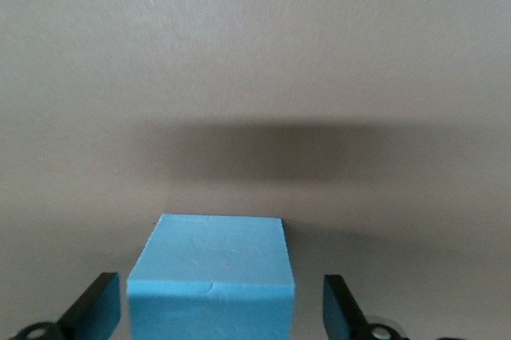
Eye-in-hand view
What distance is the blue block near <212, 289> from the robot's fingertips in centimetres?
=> 4.4
